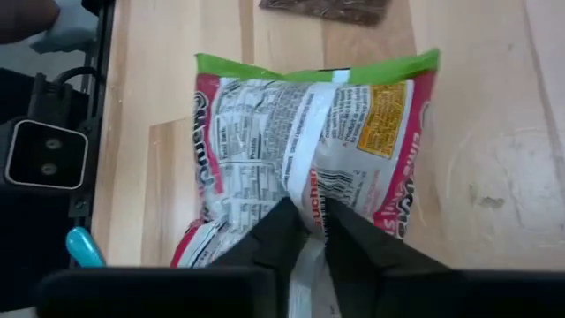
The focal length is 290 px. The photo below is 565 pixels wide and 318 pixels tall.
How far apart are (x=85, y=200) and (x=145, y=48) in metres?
0.124

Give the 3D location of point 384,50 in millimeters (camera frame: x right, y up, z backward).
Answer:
(50, 54, -139)

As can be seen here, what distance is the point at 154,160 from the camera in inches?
7.57

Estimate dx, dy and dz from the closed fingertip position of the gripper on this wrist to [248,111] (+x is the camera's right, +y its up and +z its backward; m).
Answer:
(-0.024, 0.038, -0.003)

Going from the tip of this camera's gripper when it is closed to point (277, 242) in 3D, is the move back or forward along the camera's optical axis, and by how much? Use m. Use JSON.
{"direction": "back", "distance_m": 0.040}

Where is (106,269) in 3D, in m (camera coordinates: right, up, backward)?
(-0.022, -0.014, -0.036)

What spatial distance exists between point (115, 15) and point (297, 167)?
0.792 feet

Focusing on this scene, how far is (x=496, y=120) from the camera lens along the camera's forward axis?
115 millimetres

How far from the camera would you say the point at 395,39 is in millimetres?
138

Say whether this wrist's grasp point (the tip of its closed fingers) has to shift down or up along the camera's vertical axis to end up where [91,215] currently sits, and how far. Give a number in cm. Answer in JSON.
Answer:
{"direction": "down", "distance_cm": 2.3}

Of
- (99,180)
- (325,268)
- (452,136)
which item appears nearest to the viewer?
(325,268)

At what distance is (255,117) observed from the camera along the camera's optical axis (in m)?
0.111

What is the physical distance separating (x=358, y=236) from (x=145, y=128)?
0.584 ft

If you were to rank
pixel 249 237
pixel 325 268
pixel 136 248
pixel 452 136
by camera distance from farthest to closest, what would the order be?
pixel 136 248
pixel 452 136
pixel 325 268
pixel 249 237

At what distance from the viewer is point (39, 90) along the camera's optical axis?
206 millimetres

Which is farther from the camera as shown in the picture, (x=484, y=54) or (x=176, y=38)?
(x=176, y=38)

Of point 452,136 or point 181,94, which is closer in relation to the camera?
point 452,136

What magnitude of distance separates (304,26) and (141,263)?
17.5 cm

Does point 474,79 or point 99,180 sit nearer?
point 474,79

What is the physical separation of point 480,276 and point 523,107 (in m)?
0.111

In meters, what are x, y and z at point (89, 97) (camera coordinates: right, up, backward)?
(-0.160, 0.052, -0.235)

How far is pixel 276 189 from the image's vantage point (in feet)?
0.342

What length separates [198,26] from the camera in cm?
19.7

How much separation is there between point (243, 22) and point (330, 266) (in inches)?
6.11

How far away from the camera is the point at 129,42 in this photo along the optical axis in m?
0.227

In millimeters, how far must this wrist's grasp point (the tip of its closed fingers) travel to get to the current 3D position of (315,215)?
14

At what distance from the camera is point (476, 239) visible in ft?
0.365
